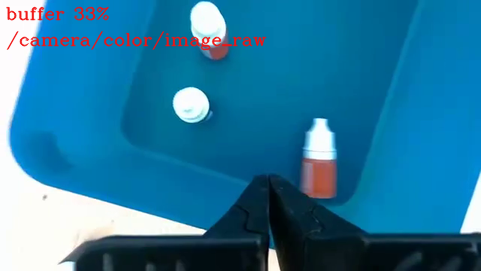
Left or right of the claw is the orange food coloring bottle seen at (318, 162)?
Going by the photo, right.

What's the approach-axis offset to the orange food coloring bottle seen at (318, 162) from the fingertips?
Something like 4.3 cm.

